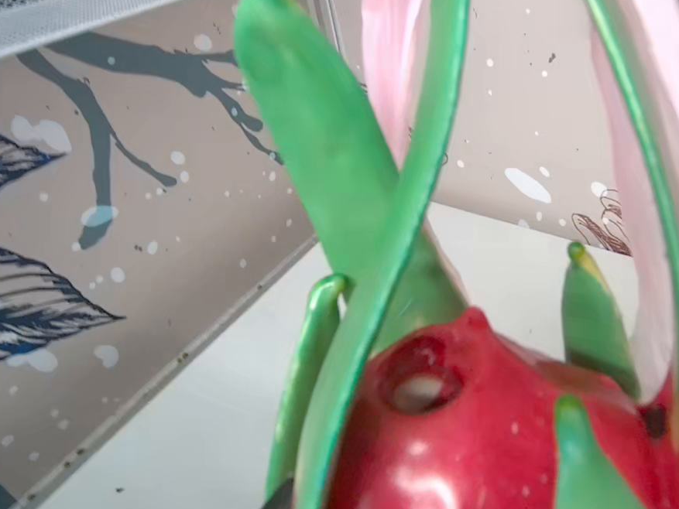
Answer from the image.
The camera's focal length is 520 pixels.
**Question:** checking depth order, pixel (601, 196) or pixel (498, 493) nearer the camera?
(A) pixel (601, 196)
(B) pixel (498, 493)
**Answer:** B

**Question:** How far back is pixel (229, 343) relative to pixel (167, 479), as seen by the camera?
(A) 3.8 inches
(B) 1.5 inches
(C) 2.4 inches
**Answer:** A

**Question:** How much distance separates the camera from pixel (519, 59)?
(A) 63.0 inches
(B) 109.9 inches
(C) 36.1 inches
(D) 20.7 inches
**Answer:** D

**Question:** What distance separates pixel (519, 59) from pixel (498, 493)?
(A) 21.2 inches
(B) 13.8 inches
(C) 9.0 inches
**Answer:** A

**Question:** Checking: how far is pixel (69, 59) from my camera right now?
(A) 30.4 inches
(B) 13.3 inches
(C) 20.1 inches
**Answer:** C

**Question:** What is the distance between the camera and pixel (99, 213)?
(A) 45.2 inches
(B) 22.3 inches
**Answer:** B

